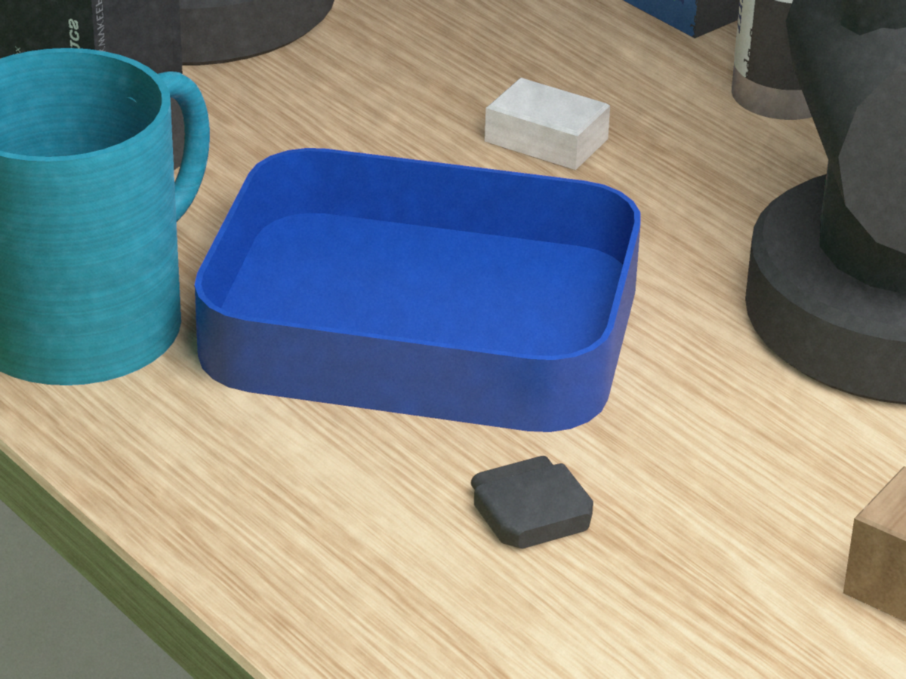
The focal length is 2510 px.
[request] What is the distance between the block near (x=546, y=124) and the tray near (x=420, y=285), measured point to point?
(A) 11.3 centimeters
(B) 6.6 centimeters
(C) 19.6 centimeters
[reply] (A)
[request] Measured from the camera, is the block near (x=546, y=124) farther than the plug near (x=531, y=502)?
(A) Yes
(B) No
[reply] (A)
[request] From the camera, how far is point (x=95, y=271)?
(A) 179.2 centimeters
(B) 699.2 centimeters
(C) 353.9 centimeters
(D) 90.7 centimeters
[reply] (D)
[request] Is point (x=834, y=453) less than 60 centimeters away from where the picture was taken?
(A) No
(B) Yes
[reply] (A)
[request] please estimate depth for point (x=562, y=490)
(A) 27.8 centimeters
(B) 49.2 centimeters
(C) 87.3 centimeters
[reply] (C)
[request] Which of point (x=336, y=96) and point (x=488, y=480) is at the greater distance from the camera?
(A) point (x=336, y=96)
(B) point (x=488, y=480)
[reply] (A)
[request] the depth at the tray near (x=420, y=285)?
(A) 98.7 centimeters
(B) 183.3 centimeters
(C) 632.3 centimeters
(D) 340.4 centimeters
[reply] (A)
